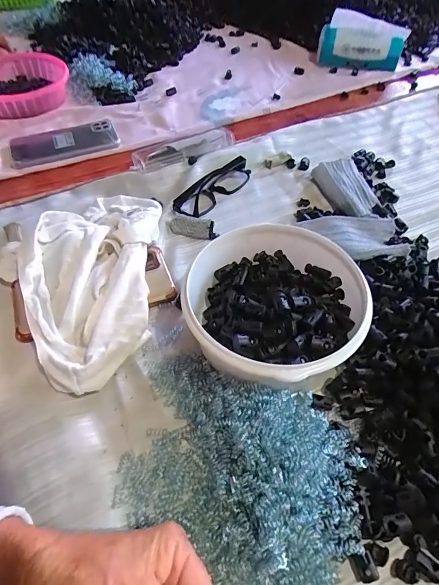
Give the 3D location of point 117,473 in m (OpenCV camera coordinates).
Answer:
(-0.083, 0.148, 0.305)

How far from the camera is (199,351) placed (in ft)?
1.200

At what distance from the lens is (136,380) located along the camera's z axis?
1.180ft

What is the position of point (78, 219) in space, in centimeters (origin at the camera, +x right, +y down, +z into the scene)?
(-16.9, -8.7, 44.6)

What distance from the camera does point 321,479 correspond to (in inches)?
11.06

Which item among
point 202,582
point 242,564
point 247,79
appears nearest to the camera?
point 202,582

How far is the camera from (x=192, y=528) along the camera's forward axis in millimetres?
279

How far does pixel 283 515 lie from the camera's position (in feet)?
0.868

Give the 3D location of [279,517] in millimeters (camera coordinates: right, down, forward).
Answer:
(42, 159, 264)

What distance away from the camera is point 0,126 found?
703 mm

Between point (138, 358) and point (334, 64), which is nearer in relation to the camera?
point (138, 358)

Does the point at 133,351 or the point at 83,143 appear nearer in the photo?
the point at 133,351

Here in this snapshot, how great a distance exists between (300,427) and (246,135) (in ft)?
1.728

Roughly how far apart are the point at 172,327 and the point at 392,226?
28.5 centimetres

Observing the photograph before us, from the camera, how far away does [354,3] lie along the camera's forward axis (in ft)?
2.797

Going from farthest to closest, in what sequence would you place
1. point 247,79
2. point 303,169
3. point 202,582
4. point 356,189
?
point 247,79
point 303,169
point 356,189
point 202,582

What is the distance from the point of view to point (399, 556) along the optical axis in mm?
270

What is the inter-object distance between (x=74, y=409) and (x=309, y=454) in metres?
0.208

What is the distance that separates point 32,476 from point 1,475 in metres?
0.028

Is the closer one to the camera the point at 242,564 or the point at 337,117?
the point at 242,564

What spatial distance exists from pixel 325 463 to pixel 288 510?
0.152 feet

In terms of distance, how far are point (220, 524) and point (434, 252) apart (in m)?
0.382

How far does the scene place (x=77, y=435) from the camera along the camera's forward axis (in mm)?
323
